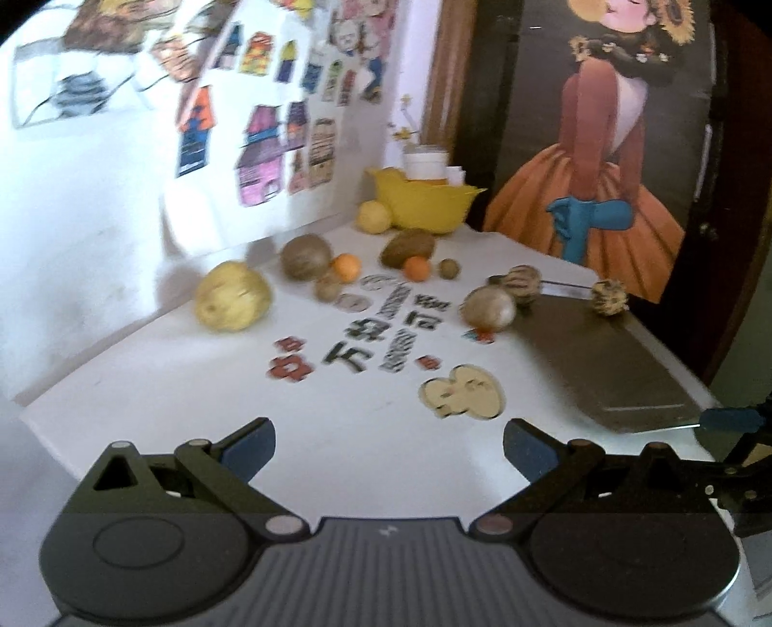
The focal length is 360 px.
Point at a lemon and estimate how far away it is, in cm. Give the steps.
Position in the image: (374, 218)
Edge pixels: (358, 213), (392, 222)
Apparent span = √((392 − 358)² + (222 − 213)²) = 35 px
Physical span ≈ 5.8 cm
Distance = focal length × physical span ÷ apparent span = 360 × 5.8 ÷ 35 = 59.7 cm
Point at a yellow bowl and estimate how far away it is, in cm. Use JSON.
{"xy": [438, 210], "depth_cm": 59.1}
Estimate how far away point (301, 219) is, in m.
0.455
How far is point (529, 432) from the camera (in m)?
0.118
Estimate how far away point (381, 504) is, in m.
0.165
